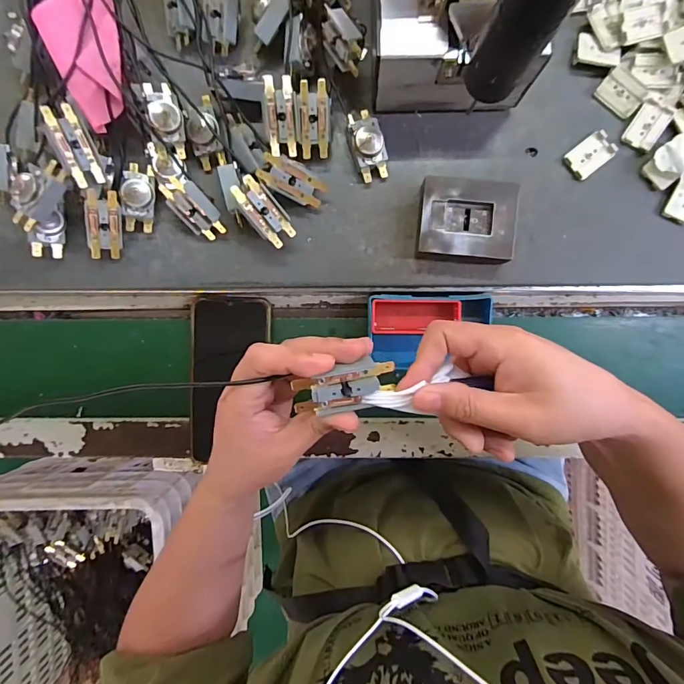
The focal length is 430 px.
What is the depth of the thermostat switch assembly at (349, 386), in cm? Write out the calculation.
Opposite edges: (293, 390), (394, 364)
Real size ≈ 6.1 cm
Size in the image = √((394 − 293)² + (390 − 364)²) = 104 px
Depth = focal length × real size ÷ size in the image = 430 × 6.1 ÷ 104 = 25.2 cm
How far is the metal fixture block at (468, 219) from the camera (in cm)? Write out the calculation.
Opposite edges: (419, 214), (516, 223)
Real size ≈ 8.6 cm
Size in the image = √((516 − 419)² + (223 − 214)²) = 97 px
Depth = focal length × real size ÷ size in the image = 430 × 8.6 ÷ 97 = 38.1 cm
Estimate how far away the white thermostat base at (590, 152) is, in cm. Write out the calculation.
Opposite edges: (570, 172), (610, 140)
Real size ≈ 4.6 cm
Size in the image = √((610 − 570)² + (172 − 140)²) = 51 px
Depth = focal length × real size ÷ size in the image = 430 × 4.6 ÷ 51 = 38.8 cm
